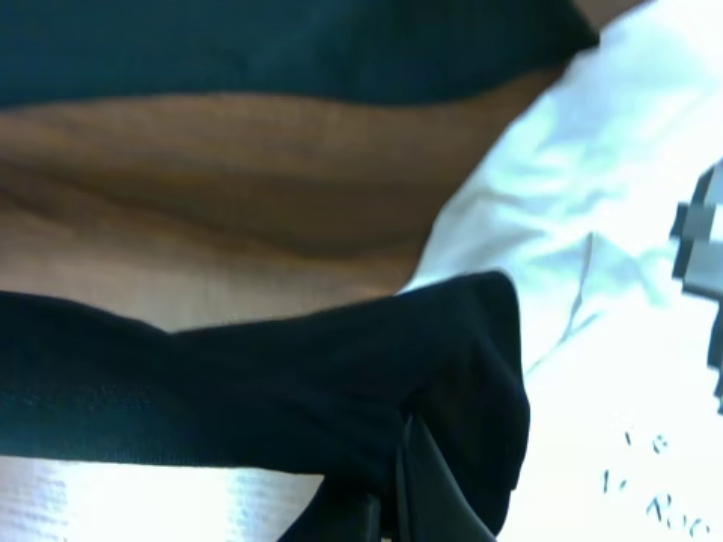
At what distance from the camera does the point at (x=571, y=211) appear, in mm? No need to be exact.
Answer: about 245 millimeters
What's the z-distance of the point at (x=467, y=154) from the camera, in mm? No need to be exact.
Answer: about 263 millimeters
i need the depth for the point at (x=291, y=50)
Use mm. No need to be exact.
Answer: about 263 millimeters
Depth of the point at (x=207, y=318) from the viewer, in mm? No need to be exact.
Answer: about 253 millimeters
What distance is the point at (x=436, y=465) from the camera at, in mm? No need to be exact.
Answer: about 73 millimeters
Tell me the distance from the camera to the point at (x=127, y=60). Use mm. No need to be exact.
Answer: about 261 millimeters
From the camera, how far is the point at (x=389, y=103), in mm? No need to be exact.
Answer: about 263 millimeters
